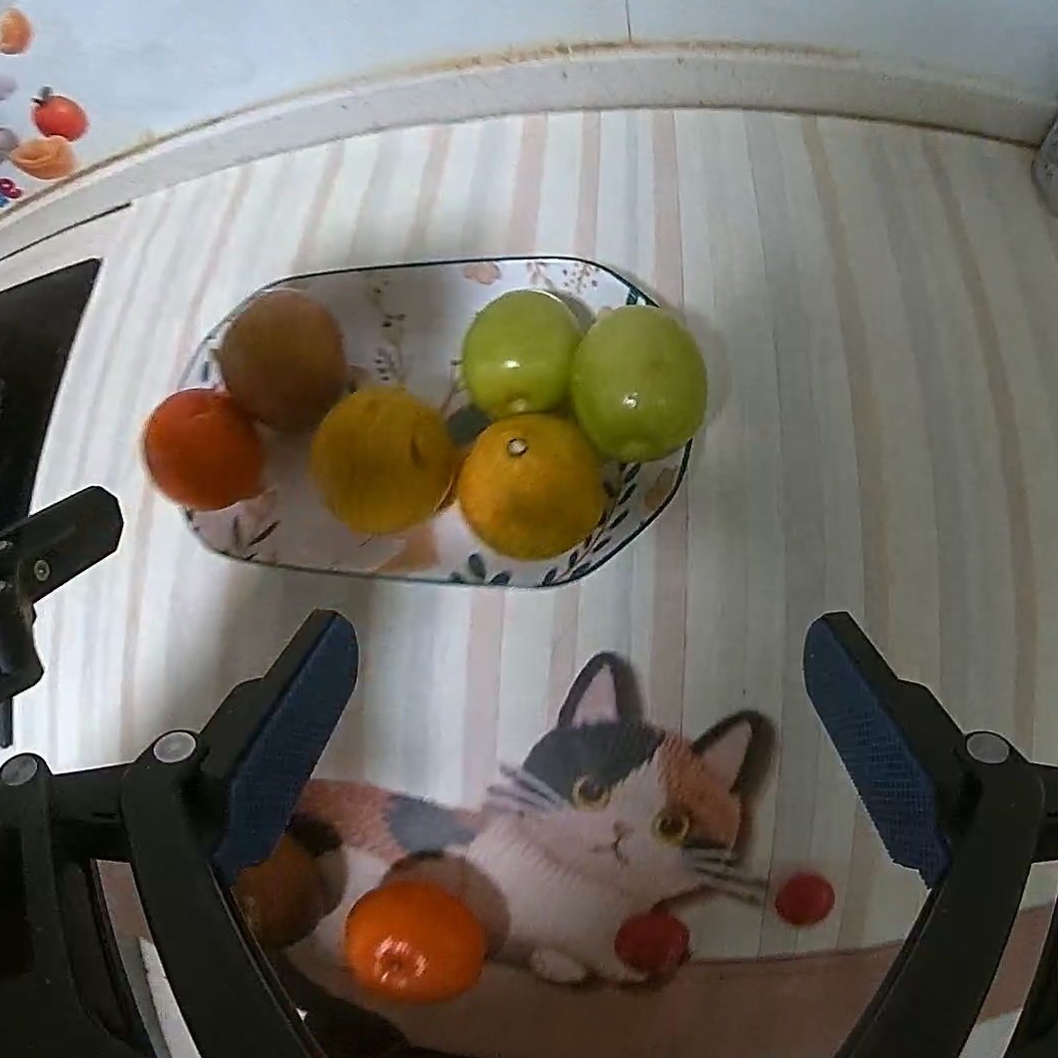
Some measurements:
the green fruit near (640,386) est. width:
52 mm
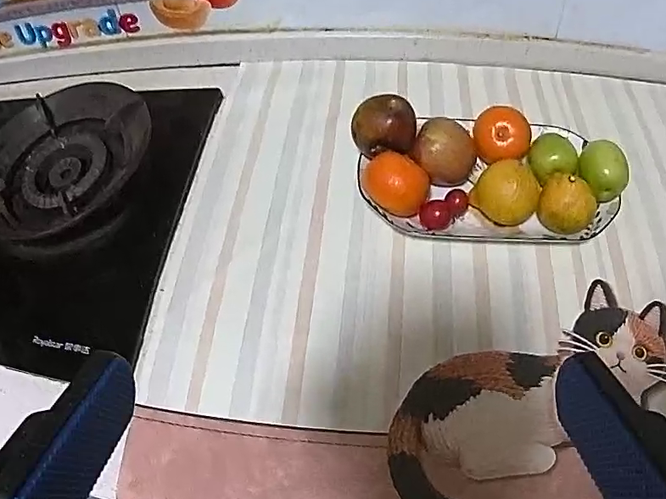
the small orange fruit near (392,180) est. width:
63 mm
